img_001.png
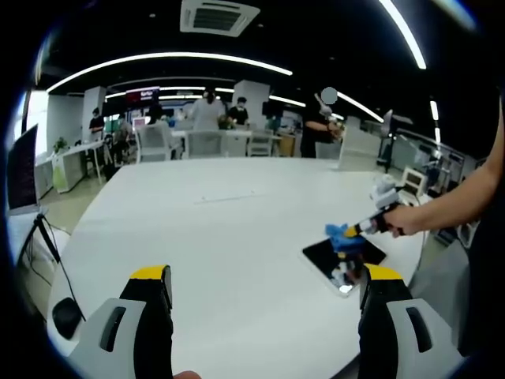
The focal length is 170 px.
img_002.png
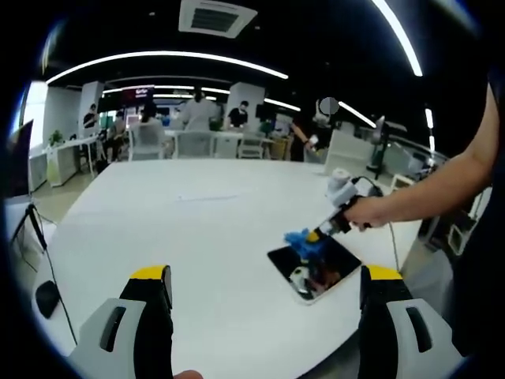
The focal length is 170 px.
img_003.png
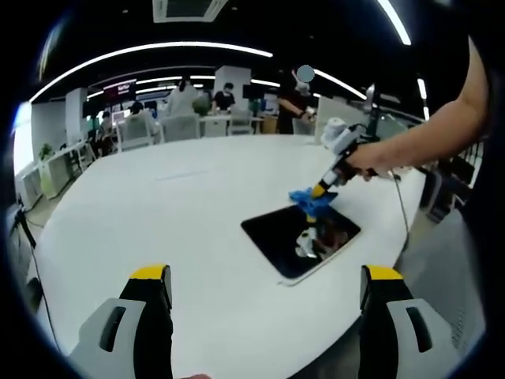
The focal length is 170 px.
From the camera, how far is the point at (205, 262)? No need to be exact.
Around 0.24 m
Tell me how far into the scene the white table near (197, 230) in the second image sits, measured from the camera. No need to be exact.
Around 0.42 m
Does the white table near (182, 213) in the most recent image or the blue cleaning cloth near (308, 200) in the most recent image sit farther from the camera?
The blue cleaning cloth
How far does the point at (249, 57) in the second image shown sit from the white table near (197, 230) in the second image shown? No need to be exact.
Around 4.61 m
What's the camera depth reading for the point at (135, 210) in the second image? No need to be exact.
Around 0.43 m
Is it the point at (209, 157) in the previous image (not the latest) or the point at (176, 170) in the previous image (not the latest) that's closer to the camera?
The point at (176, 170) in the previous image (not the latest)
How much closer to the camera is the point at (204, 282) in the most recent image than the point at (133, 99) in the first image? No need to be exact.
1.57 m
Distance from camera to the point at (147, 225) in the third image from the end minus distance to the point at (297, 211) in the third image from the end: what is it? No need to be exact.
Around -0.18 m
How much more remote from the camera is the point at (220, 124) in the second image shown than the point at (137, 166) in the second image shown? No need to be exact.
Around 2.48 m
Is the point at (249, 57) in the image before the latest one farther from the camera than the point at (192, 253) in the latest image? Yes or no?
Yes
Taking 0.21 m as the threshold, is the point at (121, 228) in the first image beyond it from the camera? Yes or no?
Yes
